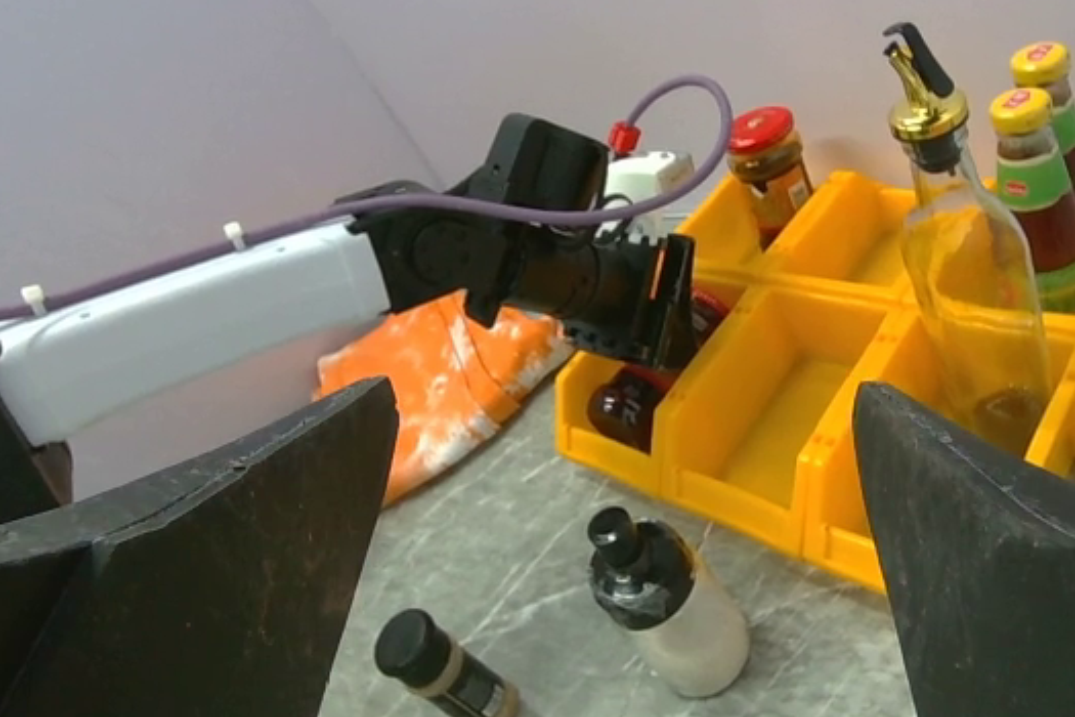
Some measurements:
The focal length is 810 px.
Query: Find the depth of the red-capped jar near [766, 160].
Result: Approx. 68 centimeters.
Query: Kindly provide the distance between the red-capped jar near [766, 160] and the black-capped bottle near [654, 584].
Result: Approx. 38 centimeters.
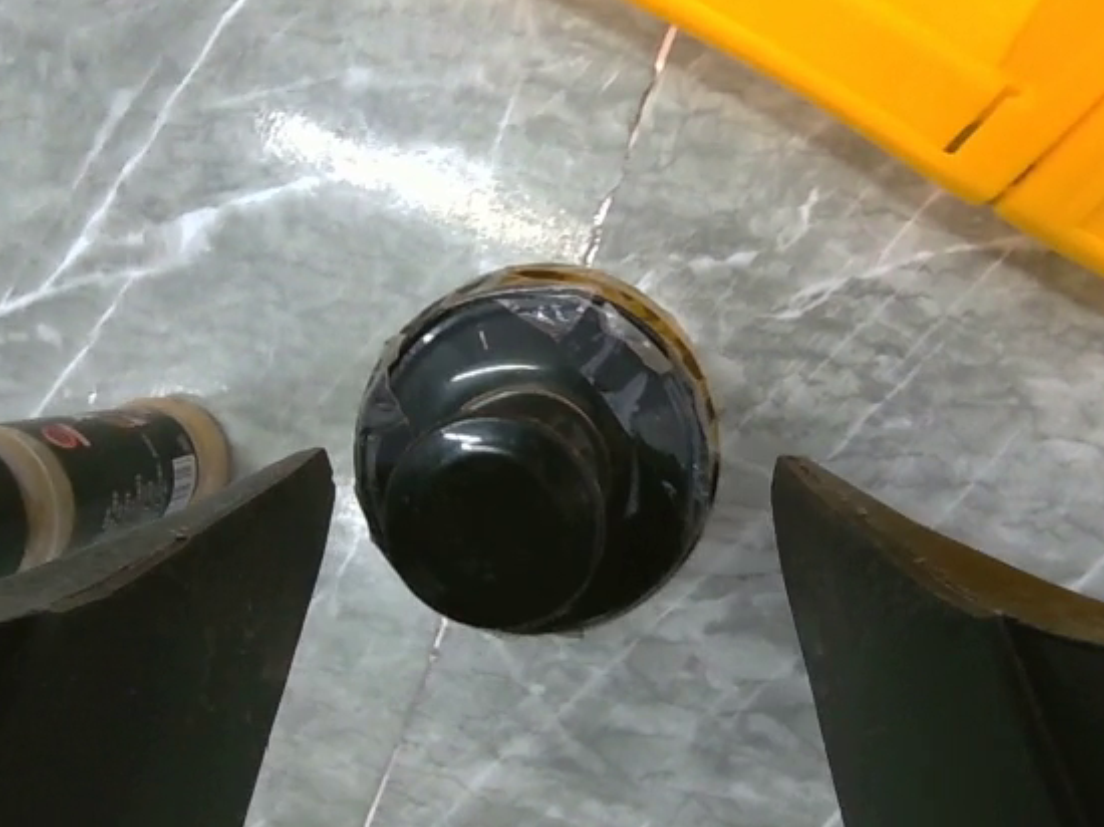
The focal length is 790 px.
Query: Find the depth of the small dark bottle near [540, 460].
Result: Approx. 9 centimeters.
